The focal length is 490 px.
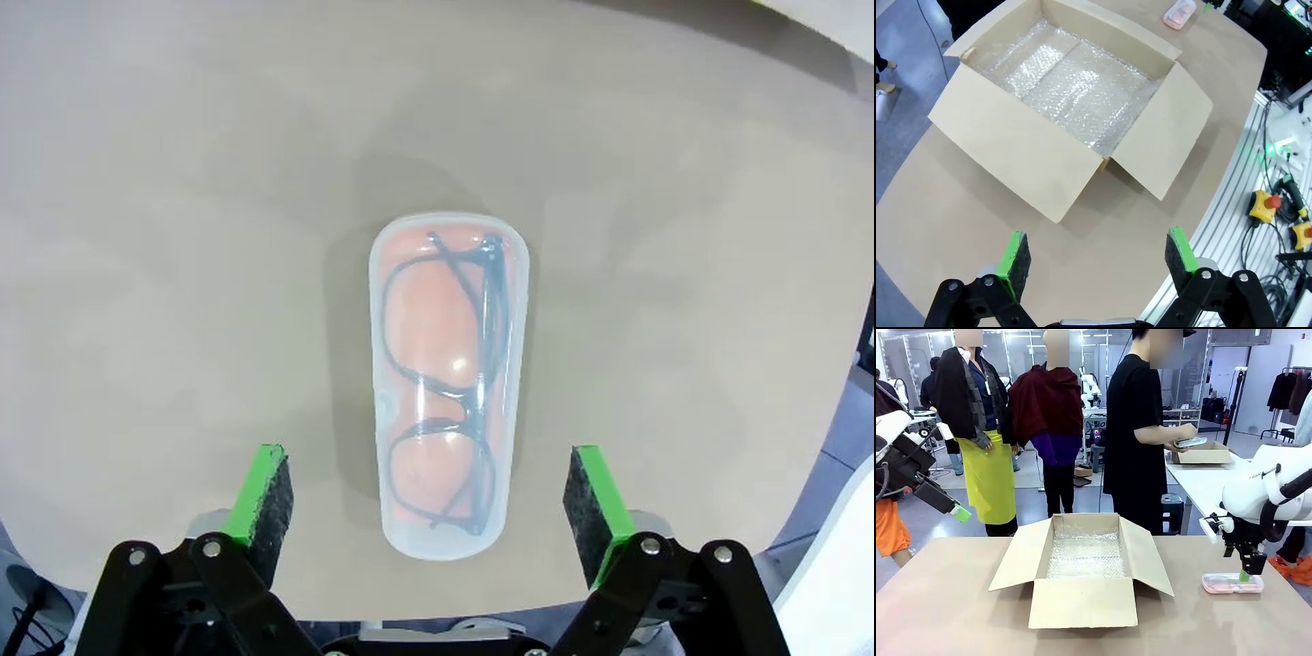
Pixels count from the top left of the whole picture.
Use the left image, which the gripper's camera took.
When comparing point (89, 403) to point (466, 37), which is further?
point (89, 403)

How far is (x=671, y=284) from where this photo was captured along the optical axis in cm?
21.9

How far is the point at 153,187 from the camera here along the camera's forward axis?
0.581 feet

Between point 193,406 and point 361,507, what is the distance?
100mm

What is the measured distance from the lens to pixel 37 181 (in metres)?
0.167

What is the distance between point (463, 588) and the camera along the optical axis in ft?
0.918

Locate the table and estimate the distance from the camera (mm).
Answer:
(164,205), 181 mm

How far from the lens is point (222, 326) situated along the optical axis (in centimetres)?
20.3

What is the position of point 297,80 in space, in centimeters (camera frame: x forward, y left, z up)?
(17.0, 5.5, 10.0)

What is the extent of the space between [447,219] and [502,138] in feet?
0.131

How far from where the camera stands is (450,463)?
241 millimetres

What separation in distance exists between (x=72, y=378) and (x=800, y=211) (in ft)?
1.299

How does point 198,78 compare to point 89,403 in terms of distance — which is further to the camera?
point 89,403

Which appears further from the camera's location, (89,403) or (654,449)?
(654,449)

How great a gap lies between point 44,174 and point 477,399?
23.3cm

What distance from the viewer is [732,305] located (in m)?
0.228

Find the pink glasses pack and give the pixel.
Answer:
[444,369]

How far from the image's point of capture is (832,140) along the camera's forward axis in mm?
199

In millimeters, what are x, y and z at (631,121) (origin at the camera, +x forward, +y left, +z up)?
(189, -84, 93)
